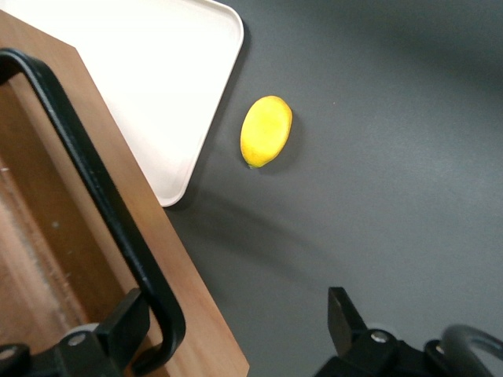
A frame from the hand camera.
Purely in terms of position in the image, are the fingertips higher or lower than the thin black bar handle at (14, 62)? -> lower
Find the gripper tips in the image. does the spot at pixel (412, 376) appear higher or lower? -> lower
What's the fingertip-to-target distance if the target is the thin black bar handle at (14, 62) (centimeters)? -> 15.2
